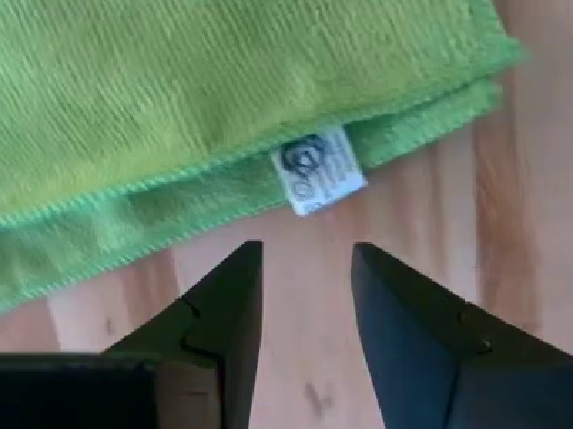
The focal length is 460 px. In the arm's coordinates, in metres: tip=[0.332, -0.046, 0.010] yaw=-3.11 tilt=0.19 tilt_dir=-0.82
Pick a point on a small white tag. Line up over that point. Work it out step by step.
Small white tag: at (317, 166)
Spot straight below the gripper: (321, 232)
Offset right in the image ~ 0.000 m
Offset up in the image ~ 0.021 m
Image right, in the arm's axes = (cos(yaw), sin(yaw)) = (cos(-3.11), sin(-3.11)) = (-1.000, -0.032)
Image up, in the arm's axes = (-sin(yaw), cos(yaw)) = (0.032, -1.000)
Move = offset right * image right + offset up * image up = 0.000 * (-1.000, -0.032) + 0.021 * (0.032, -1.000) = (0.001, -0.021) m
Target = tip + move = (0.332, -0.046) + (0.001, -0.021) = (0.333, -0.067) m
Distance to move = sqrt(0.001**2 + (-0.021)**2) = 0.021 m
Lined up before the move (within 0.02 m)? 0.021 >= 0.02, so no
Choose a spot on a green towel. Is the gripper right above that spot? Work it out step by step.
Green towel: at (73, 69)
Spot straight below the gripper: (321, 232)
Offset right in the image ~ -0.067 m
Offset up in the image ~ 0.047 m
Image right, in the arm's axes = (cos(yaw), sin(yaw)) = (cos(-3.11), sin(-3.11)) = (-1.000, -0.032)
Image up, in the arm's axes = (-sin(yaw), cos(yaw)) = (0.032, -1.000)
Move = offset right * image right + offset up * image up = -0.067 * (-1.000, -0.032) + 0.047 * (0.032, -1.000) = (0.069, -0.045) m
Target = tip + move = (0.332, -0.046) + (0.069, -0.045) = (0.401, -0.091) m
Distance to move = sqrt(0.069**2 + (-0.045)**2) = 0.082 m
Lined up (within 0.02 m)? 0.082 >= 0.02, so no
